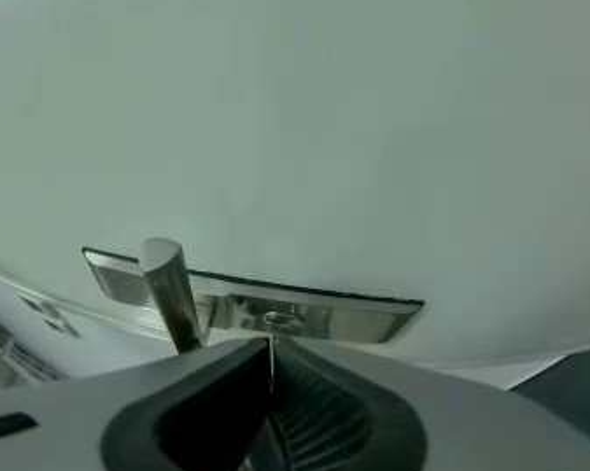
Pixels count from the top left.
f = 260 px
[request] Estimate depth: point (314, 0). In m, please. Reply in plain English.
[reply] Close to 0.112 metres.
[request] Estimate depth: point (471, 277). In m, please. Reply in plain English.
[reply] Close to 0.253 metres.
[request] Estimate depth: point (251, 195). In m, please. Reply in plain English.
[reply] Close to 0.199 metres.
[request] Estimate depth: point (303, 393). In m, please. Reply in plain English.
[reply] Close to 0.086 metres.
[request] Estimate depth: point (457, 282). In m, please. Reply in plain English.
[reply] Close to 0.258 metres.
